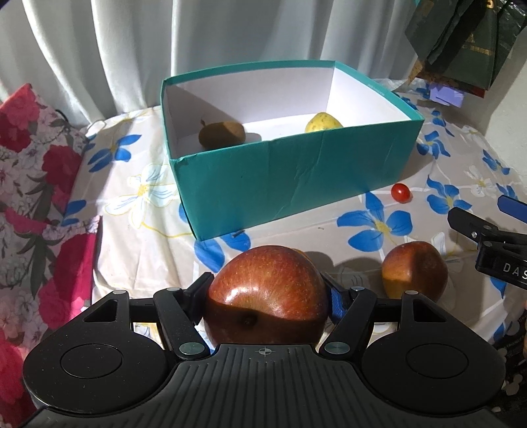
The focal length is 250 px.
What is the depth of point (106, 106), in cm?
41.3
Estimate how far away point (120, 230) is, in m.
0.258
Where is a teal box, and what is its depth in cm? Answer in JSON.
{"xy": [284, 171], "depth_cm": 21.5}
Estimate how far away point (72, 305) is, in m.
0.194
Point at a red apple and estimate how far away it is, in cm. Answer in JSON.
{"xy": [267, 296], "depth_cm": 10.0}
